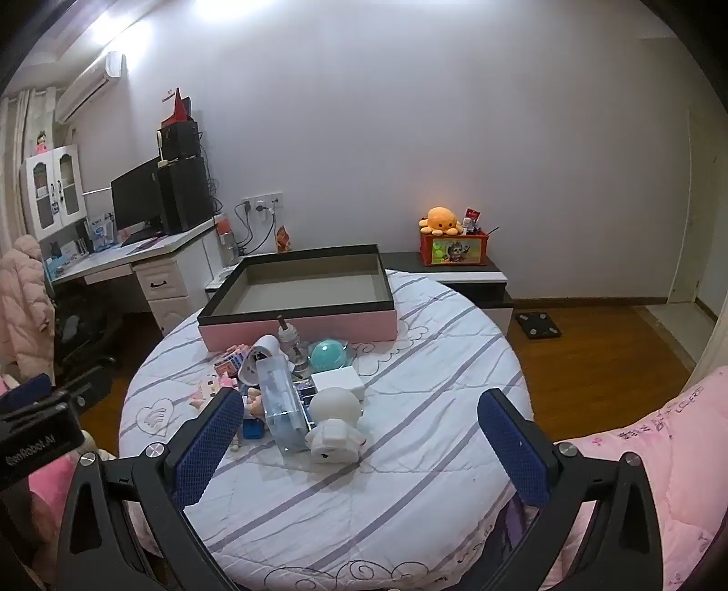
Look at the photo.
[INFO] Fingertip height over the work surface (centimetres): 13.2
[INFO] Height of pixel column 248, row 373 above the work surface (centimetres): 3.1
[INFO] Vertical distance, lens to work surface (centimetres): 23.1
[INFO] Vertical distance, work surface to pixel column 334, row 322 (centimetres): 3.5
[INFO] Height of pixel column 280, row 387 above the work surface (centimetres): 5.4
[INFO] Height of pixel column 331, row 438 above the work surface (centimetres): 4.2
